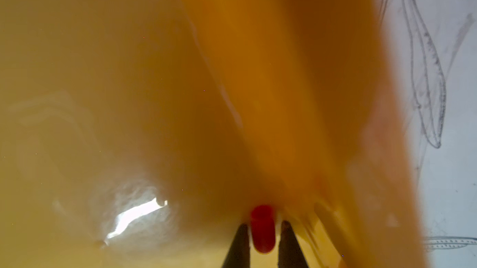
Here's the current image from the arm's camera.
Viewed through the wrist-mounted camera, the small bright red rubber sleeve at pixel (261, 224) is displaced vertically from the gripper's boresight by 0.7 cm up.
